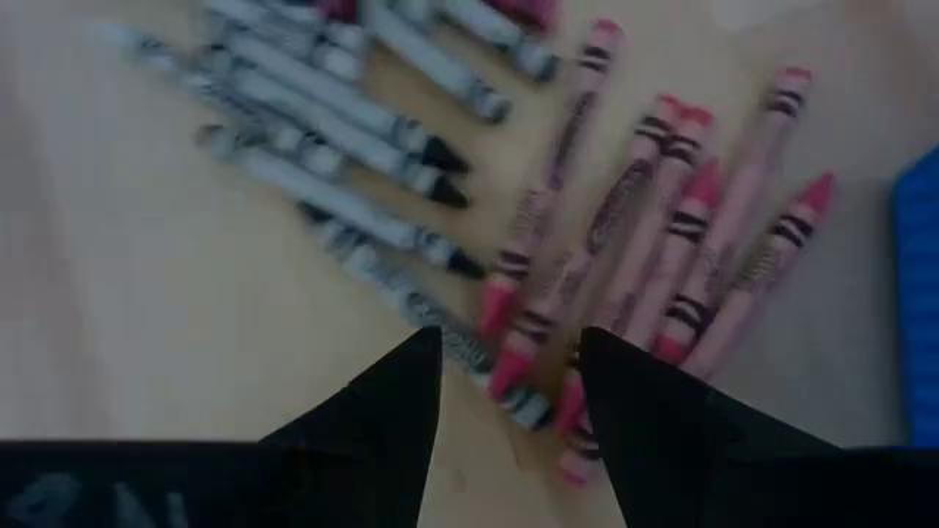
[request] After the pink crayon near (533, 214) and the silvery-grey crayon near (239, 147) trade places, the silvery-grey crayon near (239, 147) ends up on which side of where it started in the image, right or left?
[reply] right
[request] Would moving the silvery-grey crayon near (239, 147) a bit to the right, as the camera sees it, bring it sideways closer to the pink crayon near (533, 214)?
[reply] yes
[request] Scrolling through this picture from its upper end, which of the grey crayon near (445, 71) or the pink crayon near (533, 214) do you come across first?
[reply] the grey crayon
